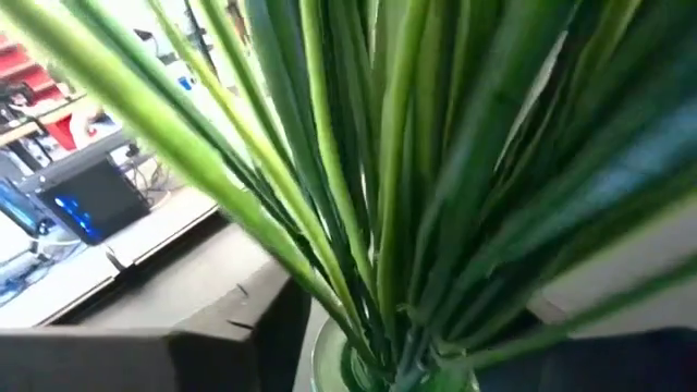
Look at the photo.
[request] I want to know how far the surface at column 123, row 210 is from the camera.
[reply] 262.0 centimeters.
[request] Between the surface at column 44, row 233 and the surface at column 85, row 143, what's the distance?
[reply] 83.6 centimeters.
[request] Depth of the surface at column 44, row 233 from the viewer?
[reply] 273.5 centimeters.
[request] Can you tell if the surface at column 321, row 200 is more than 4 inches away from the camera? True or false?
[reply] False.
